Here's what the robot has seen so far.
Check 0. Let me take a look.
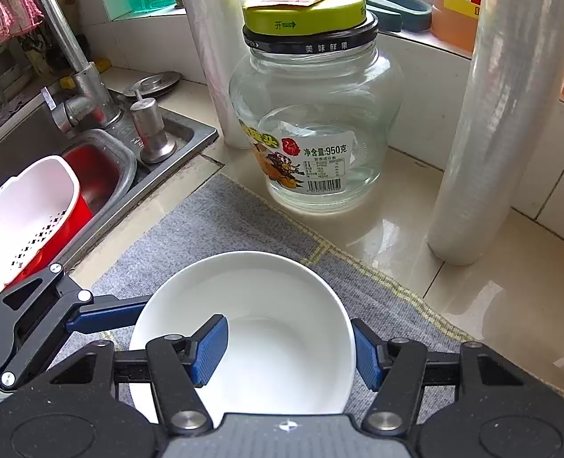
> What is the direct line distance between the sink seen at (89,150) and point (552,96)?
That's roughly 18.3 in.
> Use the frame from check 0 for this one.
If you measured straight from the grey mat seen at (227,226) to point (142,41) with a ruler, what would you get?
That's roughly 15.4 in.
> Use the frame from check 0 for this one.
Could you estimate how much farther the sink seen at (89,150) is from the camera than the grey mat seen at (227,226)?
Something like 5.0 in.
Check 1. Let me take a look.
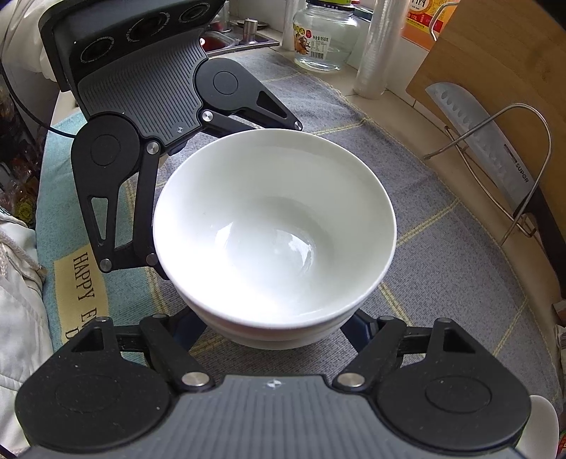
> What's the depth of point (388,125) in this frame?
About 12.2 in from the camera.
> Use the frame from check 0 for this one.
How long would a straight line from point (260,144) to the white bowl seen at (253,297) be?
Best guess: 4.0 in.
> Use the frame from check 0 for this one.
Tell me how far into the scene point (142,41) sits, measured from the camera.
About 17.0 in.
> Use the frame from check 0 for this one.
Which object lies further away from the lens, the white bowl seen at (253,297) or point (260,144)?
Point (260,144), by depth.
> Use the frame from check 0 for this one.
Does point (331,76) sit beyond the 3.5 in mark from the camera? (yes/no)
Yes
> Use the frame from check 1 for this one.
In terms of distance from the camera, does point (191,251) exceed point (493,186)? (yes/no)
No
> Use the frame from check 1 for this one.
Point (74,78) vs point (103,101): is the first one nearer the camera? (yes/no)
Yes
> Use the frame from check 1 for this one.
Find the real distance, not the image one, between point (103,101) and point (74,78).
They're about 1.0 in apart.
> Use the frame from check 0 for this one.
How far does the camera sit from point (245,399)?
5.6 in or so.
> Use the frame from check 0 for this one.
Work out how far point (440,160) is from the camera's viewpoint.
About 10.1 in.
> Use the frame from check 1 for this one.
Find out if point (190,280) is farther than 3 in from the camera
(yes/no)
Yes
